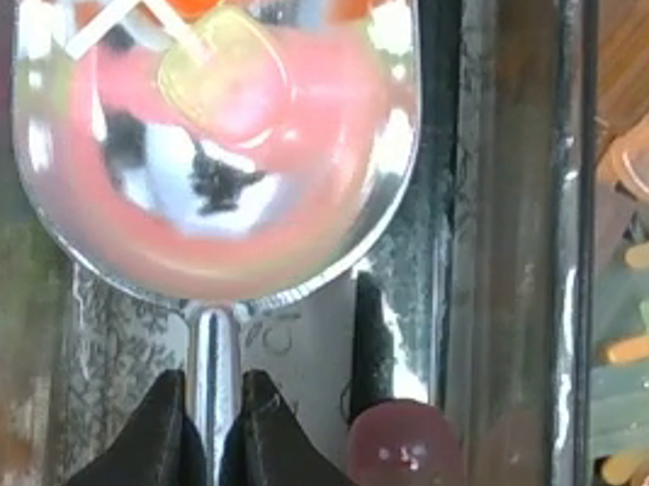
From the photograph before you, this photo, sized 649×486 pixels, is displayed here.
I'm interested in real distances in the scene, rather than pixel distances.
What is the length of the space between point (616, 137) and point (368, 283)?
0.050 metres

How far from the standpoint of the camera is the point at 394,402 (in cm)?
17.3

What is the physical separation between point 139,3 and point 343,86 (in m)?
0.031

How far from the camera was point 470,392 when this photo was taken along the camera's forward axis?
17.6 centimetres

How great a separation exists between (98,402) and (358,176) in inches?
2.96

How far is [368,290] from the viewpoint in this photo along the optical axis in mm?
178

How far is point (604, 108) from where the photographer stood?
0.569 ft

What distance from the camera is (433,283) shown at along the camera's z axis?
17.9 centimetres

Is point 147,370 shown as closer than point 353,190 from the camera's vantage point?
No

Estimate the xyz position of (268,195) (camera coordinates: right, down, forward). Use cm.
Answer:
(-0.8, -0.6, 12.8)

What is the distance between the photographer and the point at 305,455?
0.351 ft

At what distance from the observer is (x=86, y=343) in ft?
0.578

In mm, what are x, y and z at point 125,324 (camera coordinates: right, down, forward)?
(-38, 15, 177)

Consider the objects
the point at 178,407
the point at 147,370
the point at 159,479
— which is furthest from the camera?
the point at 147,370

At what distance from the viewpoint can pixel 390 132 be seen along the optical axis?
13.3 cm

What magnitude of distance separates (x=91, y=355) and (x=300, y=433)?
0.238ft

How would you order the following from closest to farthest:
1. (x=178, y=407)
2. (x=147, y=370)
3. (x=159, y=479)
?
(x=159, y=479), (x=178, y=407), (x=147, y=370)

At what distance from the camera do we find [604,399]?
0.172m

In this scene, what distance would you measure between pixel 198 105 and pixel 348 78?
22 millimetres

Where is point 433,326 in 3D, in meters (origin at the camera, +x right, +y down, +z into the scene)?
(0.020, 0.015, 0.178)

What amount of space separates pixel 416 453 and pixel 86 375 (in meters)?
0.062

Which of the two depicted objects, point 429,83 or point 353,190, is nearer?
point 353,190

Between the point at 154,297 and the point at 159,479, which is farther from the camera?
the point at 154,297
